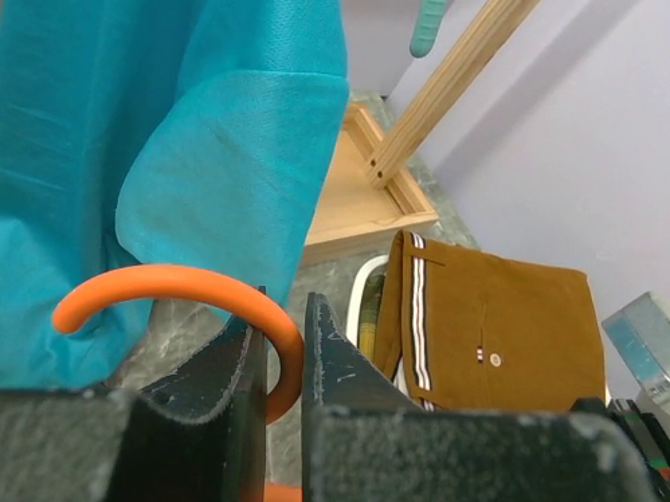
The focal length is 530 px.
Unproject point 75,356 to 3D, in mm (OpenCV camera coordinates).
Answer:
(-226, 92, 450)

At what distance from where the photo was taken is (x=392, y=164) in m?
0.775

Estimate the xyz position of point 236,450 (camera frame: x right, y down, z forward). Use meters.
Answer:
(-0.015, 0.030, 0.080)

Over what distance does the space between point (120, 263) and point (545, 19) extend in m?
0.673

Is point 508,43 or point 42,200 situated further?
point 508,43

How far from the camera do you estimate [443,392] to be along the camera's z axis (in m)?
0.523

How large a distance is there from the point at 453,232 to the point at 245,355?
782 millimetres

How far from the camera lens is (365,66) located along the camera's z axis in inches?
36.09

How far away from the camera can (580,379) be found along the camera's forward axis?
631 mm

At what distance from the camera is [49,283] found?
1.433 ft

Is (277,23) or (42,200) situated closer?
(277,23)

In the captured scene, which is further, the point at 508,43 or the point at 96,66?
the point at 508,43

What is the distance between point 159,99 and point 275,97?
0.405 feet

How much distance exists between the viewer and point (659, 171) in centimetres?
66.0

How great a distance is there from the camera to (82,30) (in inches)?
12.27

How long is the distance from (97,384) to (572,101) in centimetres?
69.0

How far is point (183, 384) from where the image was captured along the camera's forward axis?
81 mm

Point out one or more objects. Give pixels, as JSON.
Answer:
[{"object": "orange hanger", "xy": [163, 278]}]
